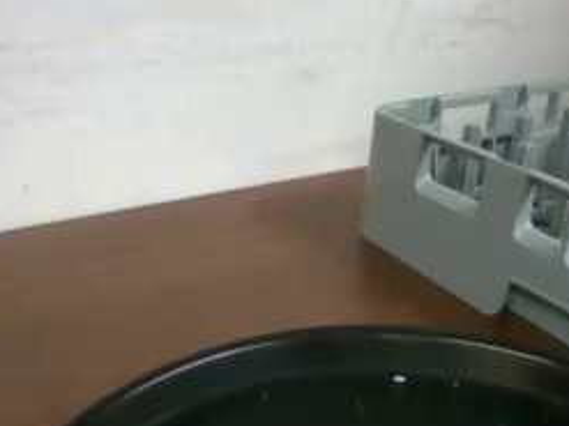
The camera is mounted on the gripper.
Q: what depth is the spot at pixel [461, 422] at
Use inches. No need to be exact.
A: 15 inches
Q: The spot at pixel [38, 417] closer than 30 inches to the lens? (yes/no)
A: Yes
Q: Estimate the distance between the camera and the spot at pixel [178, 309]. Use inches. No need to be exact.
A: 20 inches
